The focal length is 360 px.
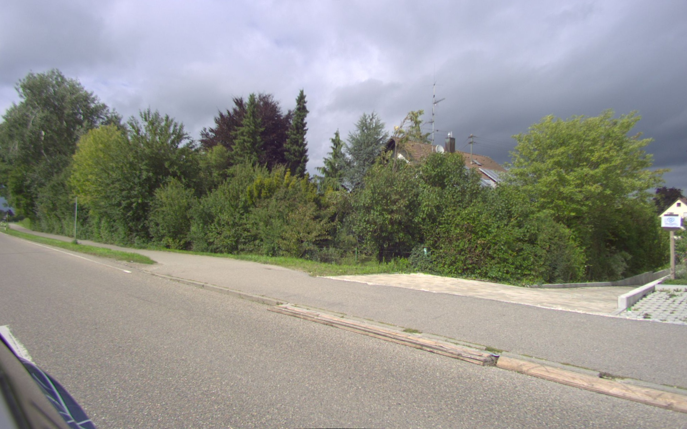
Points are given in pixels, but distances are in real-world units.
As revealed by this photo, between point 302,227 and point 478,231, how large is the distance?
7.36 m

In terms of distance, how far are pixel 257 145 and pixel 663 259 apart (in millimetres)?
28999

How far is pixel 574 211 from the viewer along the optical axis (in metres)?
13.8

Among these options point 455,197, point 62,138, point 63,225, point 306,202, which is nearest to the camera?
point 455,197

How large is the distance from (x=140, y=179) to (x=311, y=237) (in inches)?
634

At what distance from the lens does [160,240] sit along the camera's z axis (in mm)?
24801

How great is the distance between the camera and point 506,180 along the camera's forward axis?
16.4 meters

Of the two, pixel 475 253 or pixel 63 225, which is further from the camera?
pixel 63 225

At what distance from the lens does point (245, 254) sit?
1536 centimetres

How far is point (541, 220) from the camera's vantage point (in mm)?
13683

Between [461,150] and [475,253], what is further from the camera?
[461,150]

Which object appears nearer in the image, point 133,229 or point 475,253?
point 475,253

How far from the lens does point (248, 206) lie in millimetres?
19296

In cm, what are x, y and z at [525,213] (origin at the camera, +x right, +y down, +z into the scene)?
(676, -1, 1288)

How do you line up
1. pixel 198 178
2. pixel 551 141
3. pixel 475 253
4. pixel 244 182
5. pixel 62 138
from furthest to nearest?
pixel 62 138
pixel 198 178
pixel 244 182
pixel 551 141
pixel 475 253

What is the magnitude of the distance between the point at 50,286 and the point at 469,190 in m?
12.0

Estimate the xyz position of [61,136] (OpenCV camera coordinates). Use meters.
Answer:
(-36.52, -9.88, 47.14)

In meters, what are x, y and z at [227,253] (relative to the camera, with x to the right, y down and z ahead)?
(-5.17, 1.85, 16.73)

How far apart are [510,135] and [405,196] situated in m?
8.08

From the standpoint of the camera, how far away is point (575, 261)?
13897 mm

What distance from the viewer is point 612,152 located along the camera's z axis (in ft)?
45.4

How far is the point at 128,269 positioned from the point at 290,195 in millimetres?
9423

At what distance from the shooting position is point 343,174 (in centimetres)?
2957
